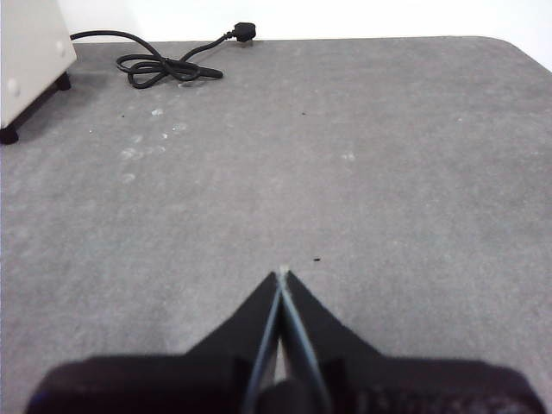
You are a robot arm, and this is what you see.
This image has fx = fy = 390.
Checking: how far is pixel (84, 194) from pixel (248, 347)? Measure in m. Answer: ~0.335 m
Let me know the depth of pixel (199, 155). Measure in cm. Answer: Roughly 41.4 cm from the viewpoint.
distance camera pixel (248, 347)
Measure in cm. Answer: Around 8.1 cm.
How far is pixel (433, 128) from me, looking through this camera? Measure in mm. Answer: Roughly 455 mm from the viewpoint.
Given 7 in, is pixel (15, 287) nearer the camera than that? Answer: No
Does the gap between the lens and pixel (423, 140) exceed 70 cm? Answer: No
